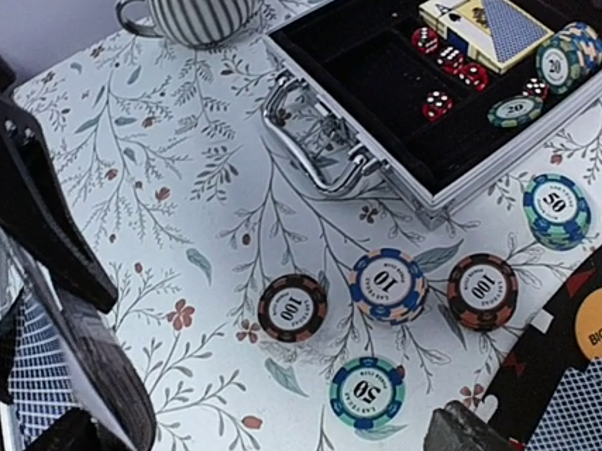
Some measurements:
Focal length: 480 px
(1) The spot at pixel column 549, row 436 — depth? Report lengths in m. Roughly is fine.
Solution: 0.21
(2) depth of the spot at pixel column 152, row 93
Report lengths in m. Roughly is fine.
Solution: 0.40
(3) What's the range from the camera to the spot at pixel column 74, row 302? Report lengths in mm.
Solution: 122
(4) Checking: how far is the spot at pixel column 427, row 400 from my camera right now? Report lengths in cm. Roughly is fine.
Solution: 24
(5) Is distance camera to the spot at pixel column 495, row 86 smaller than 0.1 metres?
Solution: no
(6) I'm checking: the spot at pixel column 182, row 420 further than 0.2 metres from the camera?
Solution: yes
